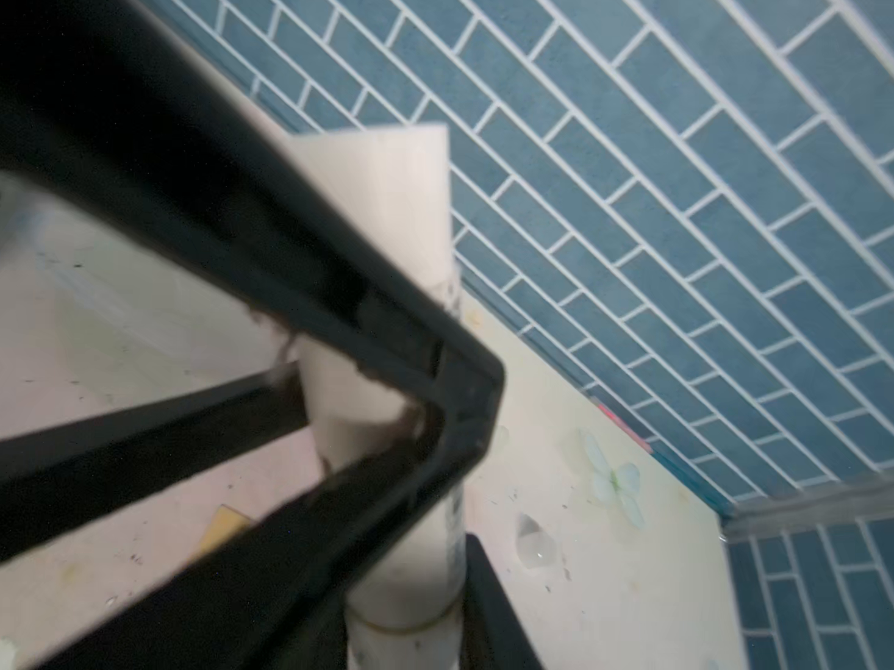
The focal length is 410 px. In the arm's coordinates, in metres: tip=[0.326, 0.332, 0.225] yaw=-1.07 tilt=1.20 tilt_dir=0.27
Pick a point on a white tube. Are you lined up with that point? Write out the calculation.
White tube: pixel (405, 188)
Where the gripper would land if lowered straight down: (207, 629)
Error right in the image ~ -0.037 m, after correcting for the viewing angle (in raw pixels, the point is right of the landing spot)
Error up in the image ~ 0.022 m
Image right, in the arm's axes = (cos(yaw), sin(yaw)) = (cos(-1.07), sin(-1.07)) = (0.480, -0.877)
Image up, in the arm's axes = (-sin(yaw), cos(yaw)) = (0.877, 0.480)
Move = error right * image right + error up * image up = -0.037 * (0.480, -0.877) + 0.022 * (0.877, 0.480) = (0.002, 0.043) m
Goal = tip + move = (0.326, 0.332) + (0.002, 0.043) = (0.328, 0.375) m
Distance to move = sqrt(0.002**2 + 0.043**2) = 0.043 m
Lined up (within 0.02 m)? 0.043 >= 0.02, so no
